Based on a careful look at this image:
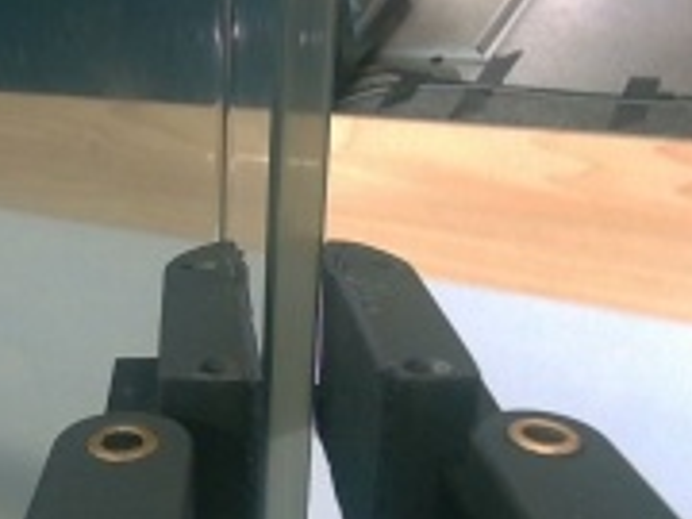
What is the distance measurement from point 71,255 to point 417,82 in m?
1.58

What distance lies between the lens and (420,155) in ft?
1.04

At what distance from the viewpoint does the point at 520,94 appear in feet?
5.20

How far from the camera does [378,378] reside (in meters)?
0.08

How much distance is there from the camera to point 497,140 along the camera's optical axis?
317mm

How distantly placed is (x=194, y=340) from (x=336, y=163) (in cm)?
24.6

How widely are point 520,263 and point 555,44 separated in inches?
59.64

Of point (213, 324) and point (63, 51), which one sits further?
point (63, 51)

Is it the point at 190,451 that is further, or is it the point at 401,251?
the point at 401,251

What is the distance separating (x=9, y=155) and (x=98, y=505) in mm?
103

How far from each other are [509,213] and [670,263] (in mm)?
52

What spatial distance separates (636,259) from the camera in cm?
26.0

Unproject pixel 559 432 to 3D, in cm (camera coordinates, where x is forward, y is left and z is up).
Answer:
(7.7, -1.9, -1.6)

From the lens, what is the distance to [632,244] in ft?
0.87

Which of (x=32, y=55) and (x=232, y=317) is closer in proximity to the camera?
(x=232, y=317)

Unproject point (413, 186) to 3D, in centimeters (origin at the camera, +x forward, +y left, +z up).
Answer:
(30.5, -2.2, 2.5)

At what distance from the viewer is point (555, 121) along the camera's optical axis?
1.50 metres

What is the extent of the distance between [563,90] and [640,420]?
1.44 metres

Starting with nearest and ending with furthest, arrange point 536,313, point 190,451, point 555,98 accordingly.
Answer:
1. point 190,451
2. point 536,313
3. point 555,98

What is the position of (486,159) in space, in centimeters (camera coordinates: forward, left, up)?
(30.9, -4.8, 3.4)

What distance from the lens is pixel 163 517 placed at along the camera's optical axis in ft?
0.20

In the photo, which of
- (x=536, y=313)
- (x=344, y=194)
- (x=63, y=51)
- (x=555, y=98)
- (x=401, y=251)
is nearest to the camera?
(x=63, y=51)

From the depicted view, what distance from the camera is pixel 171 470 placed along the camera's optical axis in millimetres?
66
